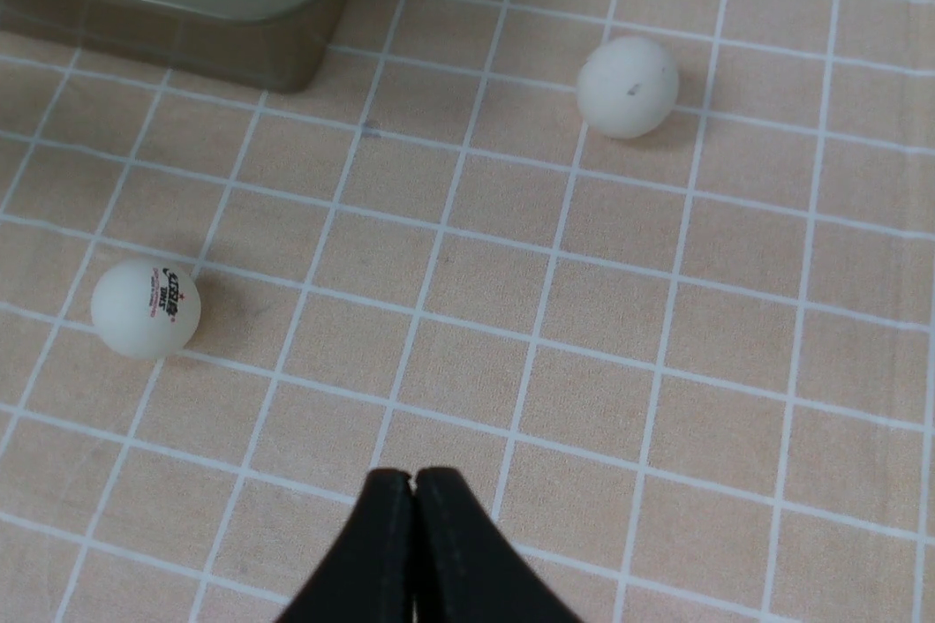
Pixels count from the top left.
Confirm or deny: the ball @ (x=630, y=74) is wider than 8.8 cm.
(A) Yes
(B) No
B
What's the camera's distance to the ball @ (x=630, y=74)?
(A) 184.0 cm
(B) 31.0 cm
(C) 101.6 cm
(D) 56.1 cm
B
